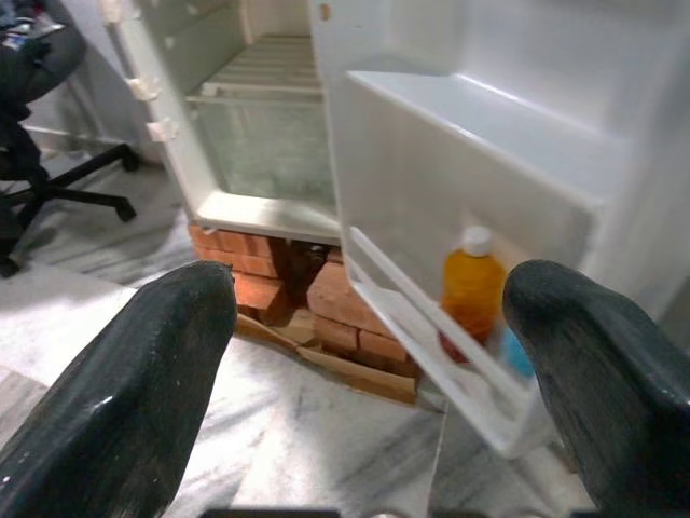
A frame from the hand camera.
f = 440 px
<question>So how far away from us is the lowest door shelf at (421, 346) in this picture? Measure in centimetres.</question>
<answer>58.2 centimeters</answer>
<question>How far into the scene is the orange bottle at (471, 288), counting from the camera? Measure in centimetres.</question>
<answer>48.7 centimeters</answer>
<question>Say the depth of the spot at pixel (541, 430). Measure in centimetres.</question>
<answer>43.4 centimeters</answer>
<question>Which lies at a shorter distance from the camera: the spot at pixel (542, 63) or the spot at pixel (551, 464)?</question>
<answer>the spot at pixel (542, 63)</answer>
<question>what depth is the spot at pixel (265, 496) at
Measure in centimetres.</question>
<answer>75.0 centimeters</answer>
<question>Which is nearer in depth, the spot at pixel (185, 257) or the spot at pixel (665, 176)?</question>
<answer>the spot at pixel (665, 176)</answer>
